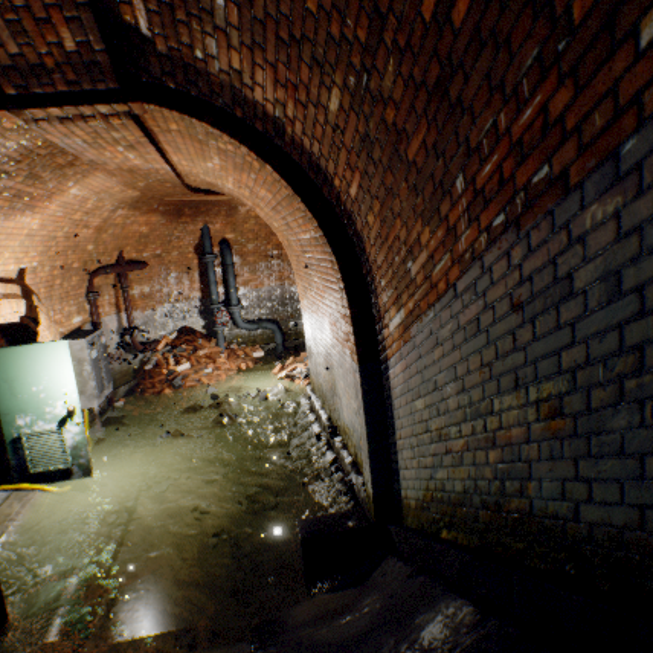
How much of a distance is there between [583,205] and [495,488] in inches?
63.5

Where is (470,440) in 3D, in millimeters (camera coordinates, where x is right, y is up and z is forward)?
(835, -662, 2879)

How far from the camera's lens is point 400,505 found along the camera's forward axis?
4.56 metres

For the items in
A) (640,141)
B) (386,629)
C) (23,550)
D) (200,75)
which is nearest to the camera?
(640,141)

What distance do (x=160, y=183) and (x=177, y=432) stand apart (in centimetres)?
423

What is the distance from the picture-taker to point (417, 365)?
11.7 feet

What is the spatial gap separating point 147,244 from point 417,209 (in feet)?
33.0

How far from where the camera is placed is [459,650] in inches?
93.3

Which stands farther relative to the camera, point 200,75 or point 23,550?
point 23,550

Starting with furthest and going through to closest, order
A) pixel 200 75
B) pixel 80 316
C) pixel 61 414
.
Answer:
pixel 80 316
pixel 61 414
pixel 200 75

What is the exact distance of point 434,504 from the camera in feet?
12.0

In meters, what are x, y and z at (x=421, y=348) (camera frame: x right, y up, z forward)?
(0.66, -0.15, 3.41)

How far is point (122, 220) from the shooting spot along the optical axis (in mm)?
10231

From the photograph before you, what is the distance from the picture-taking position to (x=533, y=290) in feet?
6.78

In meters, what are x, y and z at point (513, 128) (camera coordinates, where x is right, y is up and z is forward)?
(0.75, 0.80, 1.99)

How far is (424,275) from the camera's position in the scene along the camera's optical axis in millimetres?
3126

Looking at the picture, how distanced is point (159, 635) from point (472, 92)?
17.1 ft

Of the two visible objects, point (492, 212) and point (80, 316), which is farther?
point (80, 316)

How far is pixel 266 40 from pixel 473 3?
5.16ft

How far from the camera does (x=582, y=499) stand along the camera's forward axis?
6.44 feet

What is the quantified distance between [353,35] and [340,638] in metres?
3.72

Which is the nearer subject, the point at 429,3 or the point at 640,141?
the point at 640,141

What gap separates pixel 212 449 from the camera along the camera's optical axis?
8.37m
